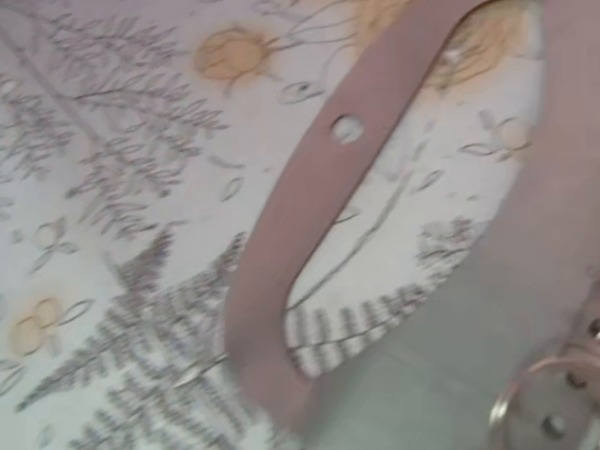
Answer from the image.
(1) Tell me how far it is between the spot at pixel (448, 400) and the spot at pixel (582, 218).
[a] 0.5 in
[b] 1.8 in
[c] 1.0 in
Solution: b
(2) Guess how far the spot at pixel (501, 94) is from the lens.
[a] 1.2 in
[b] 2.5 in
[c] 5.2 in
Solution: c
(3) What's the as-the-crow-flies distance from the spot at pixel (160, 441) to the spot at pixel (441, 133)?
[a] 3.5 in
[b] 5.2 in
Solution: a
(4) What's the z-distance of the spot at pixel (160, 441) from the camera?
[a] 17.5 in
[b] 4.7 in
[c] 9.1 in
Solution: b
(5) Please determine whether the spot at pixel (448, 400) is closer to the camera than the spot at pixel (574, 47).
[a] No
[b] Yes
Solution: b
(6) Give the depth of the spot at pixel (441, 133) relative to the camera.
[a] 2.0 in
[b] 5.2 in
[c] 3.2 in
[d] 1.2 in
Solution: b
